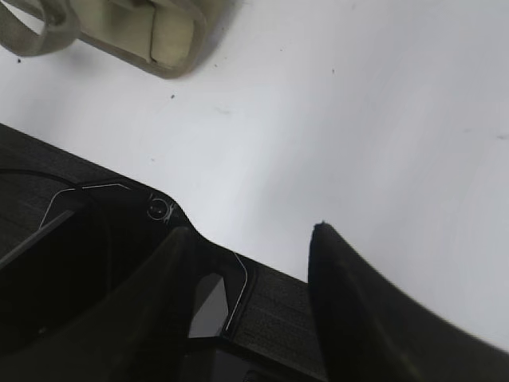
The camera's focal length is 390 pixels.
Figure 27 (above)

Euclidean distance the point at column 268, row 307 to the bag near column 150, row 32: 102.1 cm
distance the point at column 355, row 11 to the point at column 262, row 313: 101.6 cm
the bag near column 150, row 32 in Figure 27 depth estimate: 31.2 cm
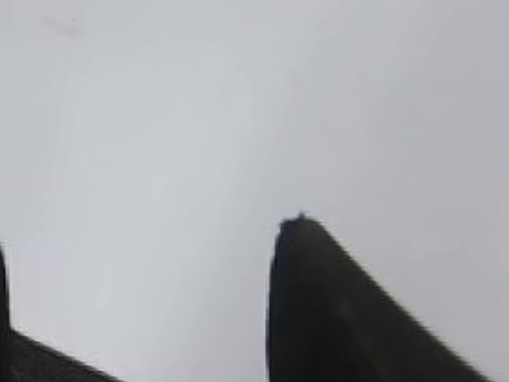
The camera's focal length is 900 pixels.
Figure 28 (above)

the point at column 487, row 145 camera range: 34.8 cm
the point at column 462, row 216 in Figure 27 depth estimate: 33.9 cm
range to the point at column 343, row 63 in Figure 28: 35.4 cm
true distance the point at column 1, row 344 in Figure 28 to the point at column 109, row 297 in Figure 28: 20.8 cm
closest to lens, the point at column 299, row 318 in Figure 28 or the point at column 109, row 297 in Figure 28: the point at column 299, row 318 in Figure 28
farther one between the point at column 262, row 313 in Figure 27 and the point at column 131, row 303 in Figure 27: the point at column 262, row 313 in Figure 27
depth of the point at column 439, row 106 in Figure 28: 35.2 cm
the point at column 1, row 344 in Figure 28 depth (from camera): 11.1 cm
